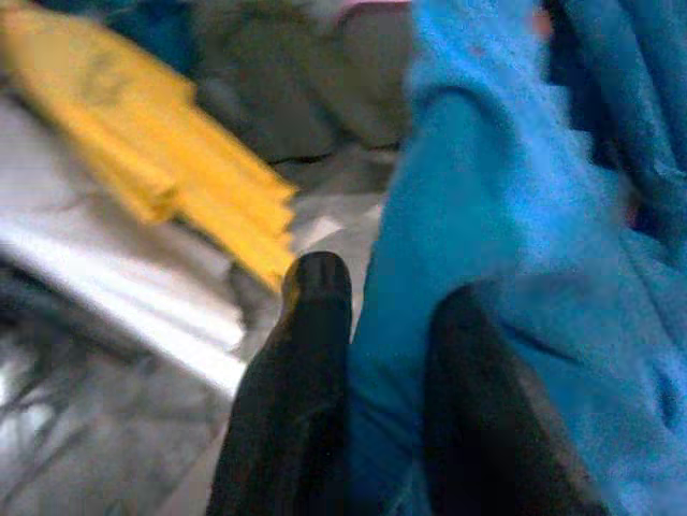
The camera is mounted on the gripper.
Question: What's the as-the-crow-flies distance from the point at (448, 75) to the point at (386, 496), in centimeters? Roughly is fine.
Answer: About 8 centimeters.

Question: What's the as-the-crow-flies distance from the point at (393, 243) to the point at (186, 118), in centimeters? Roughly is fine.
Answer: About 90 centimeters.

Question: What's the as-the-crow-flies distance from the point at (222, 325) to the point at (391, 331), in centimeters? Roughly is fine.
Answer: About 85 centimeters.

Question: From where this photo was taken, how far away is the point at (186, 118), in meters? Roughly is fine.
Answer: About 0.87 meters.

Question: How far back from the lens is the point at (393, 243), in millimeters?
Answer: About 81 millimeters.

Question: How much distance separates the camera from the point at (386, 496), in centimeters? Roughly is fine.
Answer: About 7 centimeters.

